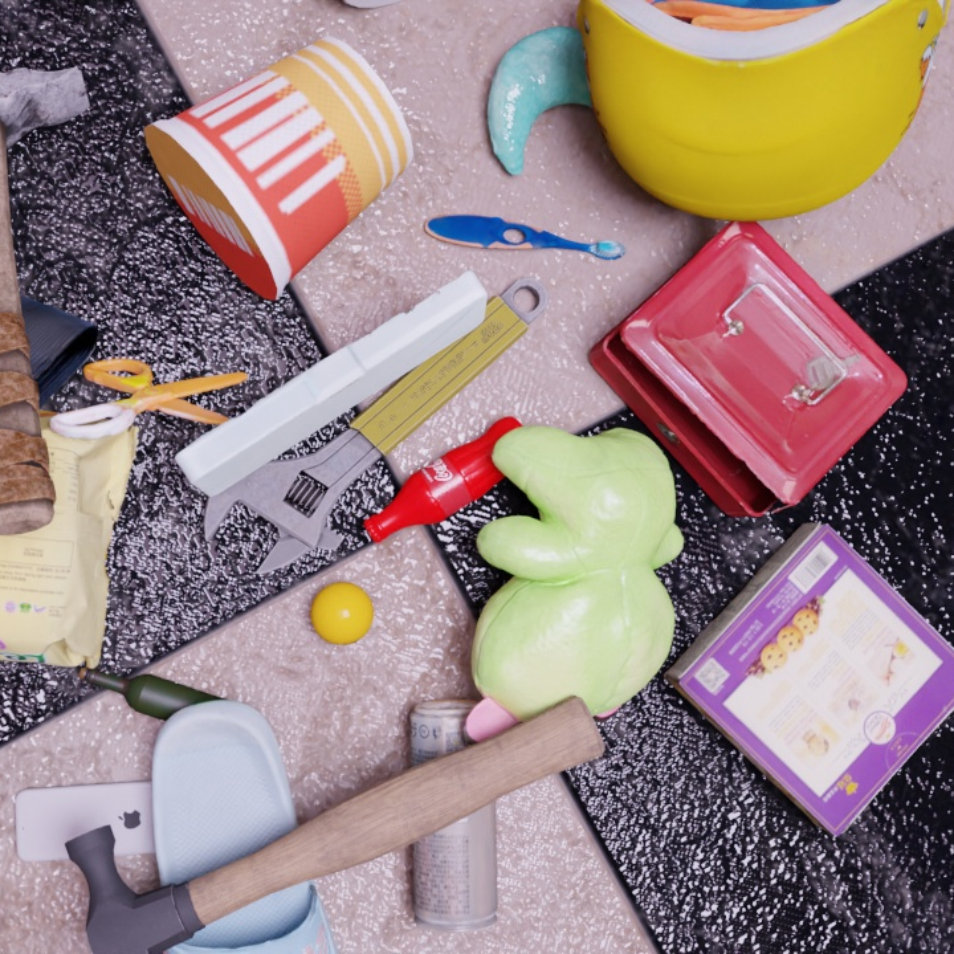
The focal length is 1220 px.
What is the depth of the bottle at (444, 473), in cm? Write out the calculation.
Opposite edges: (363, 523), (519, 427)
True size across the view ≈ 11.8 cm
Size in the image = √((519 − 363)² + (523 − 427)²) = 183 px
Depth = focal length × true size ÷ size in the image = 1220 × 11.8 ÷ 183 = 78.7 cm
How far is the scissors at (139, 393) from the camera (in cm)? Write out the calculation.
Opposite edges: (49, 419), (227, 419)
True size across the view ≈ 10.8 cm
Size in the image = 227 − 49 = 178 px
Depth = focal length × true size ÷ size in the image = 1220 × 10.8 ÷ 178 = 74.0 cm
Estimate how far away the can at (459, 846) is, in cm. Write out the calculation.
Opposite edges: (450, 699), (455, 929)
True size across the view ≈ 14.5 cm
Size in the image = √((455 − 450)² + (929 − 699)²) = 230 px
Depth = focal length × true size ÷ size in the image = 1220 × 14.5 ÷ 230 = 76.9 cm
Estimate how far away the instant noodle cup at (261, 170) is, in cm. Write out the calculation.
Opposite edges: (191, 222), (402, 115)
True size across the view ≈ 14.5 cm
Size in the image = √((402 − 191)² + (222 − 115)²) = 237 px
Depth = focal length × true size ÷ size in the image = 1220 × 14.5 ÷ 237 = 74.6 cm
